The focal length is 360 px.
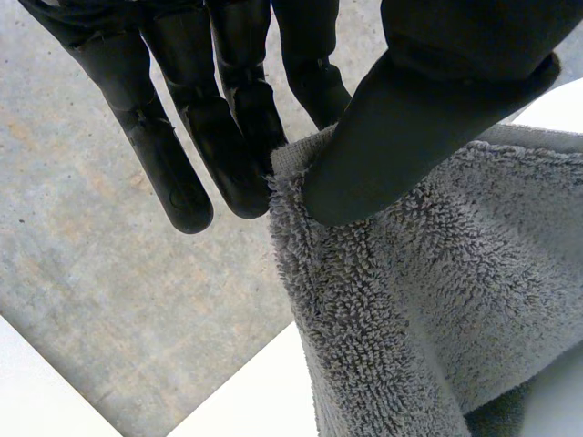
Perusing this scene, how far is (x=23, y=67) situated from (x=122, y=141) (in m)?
0.198

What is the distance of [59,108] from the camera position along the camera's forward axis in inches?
24.66

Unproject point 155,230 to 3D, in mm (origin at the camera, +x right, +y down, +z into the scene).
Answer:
(-257, 17, 669)

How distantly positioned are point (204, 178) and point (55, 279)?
1.044 ft

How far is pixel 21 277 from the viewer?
2.019 feet

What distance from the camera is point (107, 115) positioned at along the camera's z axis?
0.646m

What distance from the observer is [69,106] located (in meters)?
0.630

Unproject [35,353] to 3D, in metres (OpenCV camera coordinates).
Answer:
(-0.441, 0.228, 0.610)

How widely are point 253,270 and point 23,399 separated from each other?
40.5 centimetres

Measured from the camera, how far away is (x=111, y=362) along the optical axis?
0.651 meters

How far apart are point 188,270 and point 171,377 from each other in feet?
0.673

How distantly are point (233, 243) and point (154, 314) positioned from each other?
0.650ft

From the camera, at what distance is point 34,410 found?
518mm

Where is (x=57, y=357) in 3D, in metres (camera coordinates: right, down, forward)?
(-0.415, 0.241, 0.628)

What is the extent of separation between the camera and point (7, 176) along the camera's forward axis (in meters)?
0.608

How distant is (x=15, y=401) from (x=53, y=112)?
0.465 metres

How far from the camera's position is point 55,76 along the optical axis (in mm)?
624

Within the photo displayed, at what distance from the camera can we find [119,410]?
2.144 feet
